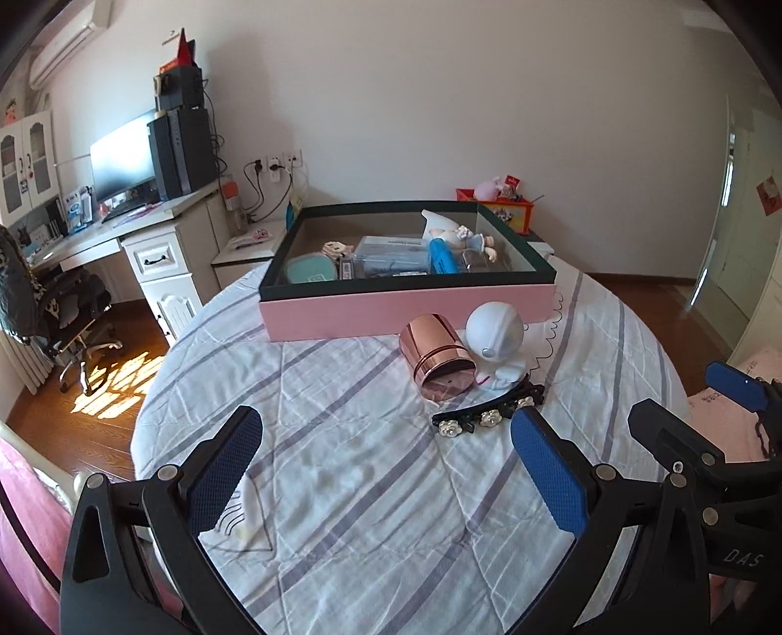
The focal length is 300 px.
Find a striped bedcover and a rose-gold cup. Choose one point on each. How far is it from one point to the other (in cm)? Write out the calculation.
Striped bedcover: pixel (362, 521), depth ≈ 14.6 cm
Rose-gold cup: pixel (441, 362), depth ≈ 19.9 cm
Offset across the image ≈ 10.1 cm
Depth offset = 19.9 − 14.6 = 5.3 cm
Straight-line distance = √(offset across the image² + depth offset²) = √(10.1² + 5.3²) = 11.4 cm
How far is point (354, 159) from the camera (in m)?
1.256
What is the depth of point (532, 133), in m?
1.183
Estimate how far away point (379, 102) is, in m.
1.094
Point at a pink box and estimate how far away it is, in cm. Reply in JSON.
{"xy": [327, 309], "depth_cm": 26.0}
